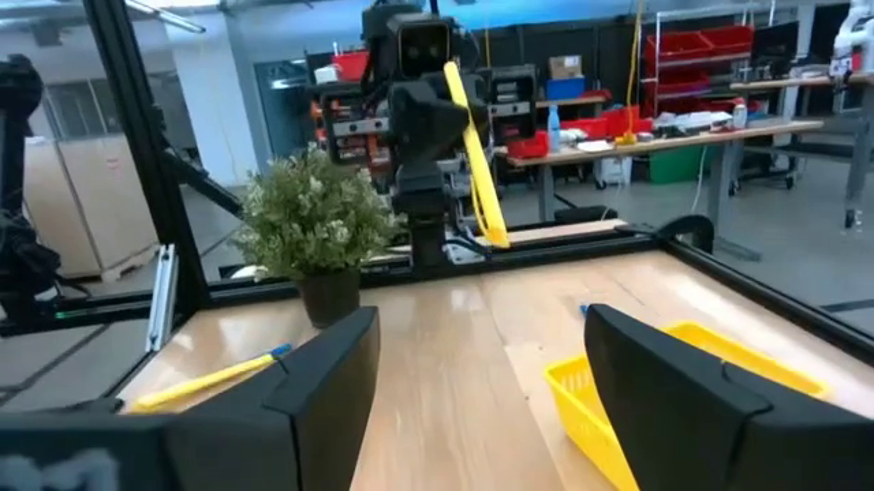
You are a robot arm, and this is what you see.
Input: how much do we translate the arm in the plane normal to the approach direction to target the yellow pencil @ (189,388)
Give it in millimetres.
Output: left by 267; down by 235
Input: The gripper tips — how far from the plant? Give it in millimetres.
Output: 396
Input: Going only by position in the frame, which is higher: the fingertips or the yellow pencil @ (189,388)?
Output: The fingertips
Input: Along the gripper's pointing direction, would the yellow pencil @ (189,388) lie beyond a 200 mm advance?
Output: Yes
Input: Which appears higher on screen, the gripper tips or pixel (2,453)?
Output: The gripper tips
